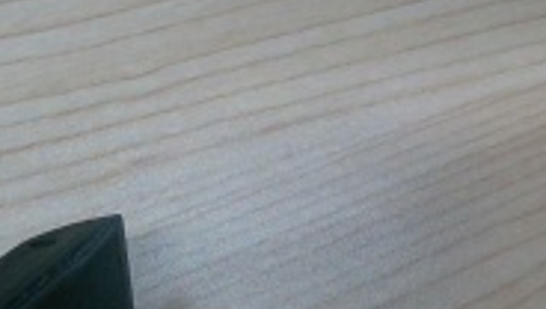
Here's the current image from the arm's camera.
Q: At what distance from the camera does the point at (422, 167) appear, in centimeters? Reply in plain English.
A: The point at (422, 167) lies at roughly 11.0 centimeters from the camera.
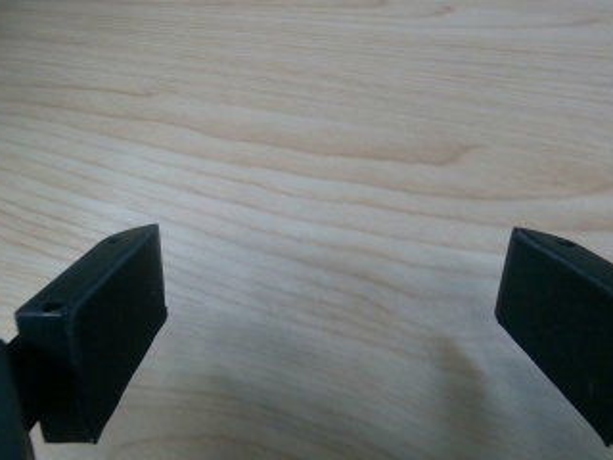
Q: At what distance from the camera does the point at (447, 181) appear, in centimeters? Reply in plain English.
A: The point at (447, 181) lies at roughly 15.0 centimeters from the camera.
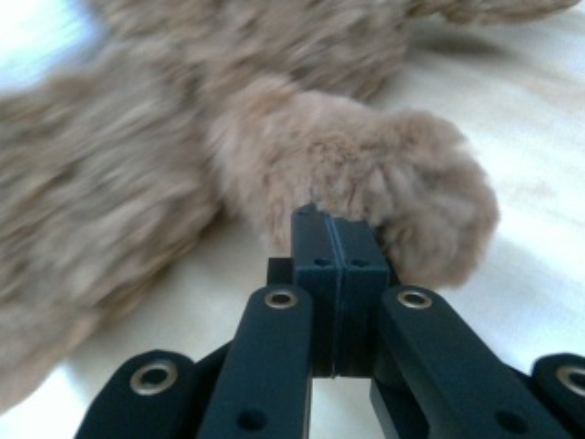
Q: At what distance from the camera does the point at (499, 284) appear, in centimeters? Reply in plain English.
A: The point at (499, 284) lies at roughly 15.8 centimeters from the camera.
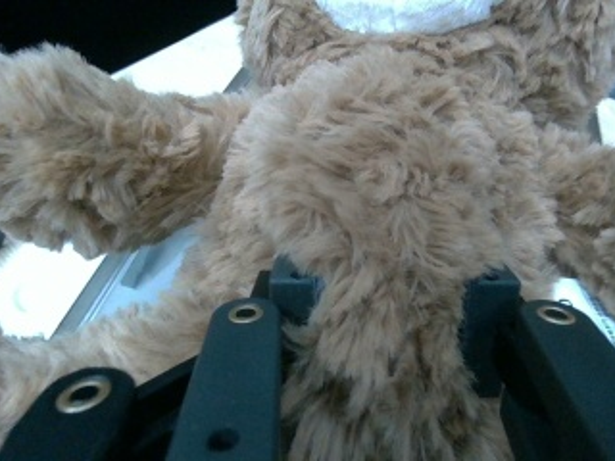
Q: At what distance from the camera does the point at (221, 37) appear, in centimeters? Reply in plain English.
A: The point at (221, 37) lies at roughly 47.7 centimeters from the camera.
